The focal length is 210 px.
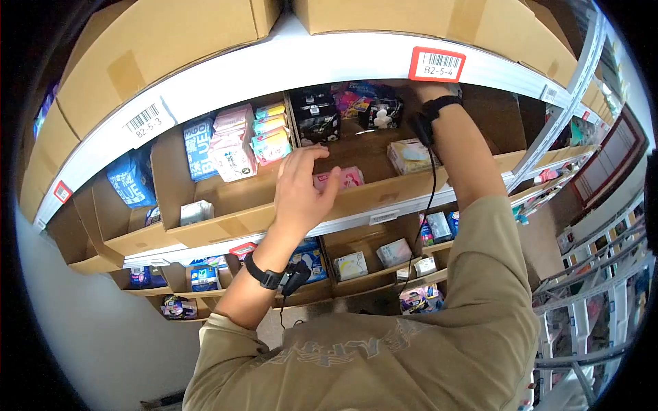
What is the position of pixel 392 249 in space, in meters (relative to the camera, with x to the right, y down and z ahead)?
(0.184, 0.164, 0.717)

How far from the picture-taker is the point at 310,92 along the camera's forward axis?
1.769ft

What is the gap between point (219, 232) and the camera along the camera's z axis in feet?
1.21

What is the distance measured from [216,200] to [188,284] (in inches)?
20.16

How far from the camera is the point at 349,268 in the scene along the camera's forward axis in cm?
67.0

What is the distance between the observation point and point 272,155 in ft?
1.63

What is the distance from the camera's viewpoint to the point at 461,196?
28.5cm

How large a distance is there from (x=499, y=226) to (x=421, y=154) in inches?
10.72

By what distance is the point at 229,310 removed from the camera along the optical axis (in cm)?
28.7

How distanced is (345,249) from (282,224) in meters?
0.51

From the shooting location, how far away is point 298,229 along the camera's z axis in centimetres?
31.1

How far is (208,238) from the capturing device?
1.238 ft

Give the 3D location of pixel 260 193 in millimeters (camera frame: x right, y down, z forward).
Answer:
(-190, -22, 481)

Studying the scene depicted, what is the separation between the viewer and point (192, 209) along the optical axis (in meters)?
0.38

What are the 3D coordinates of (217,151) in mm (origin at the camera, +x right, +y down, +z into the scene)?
(-284, -119, 417)
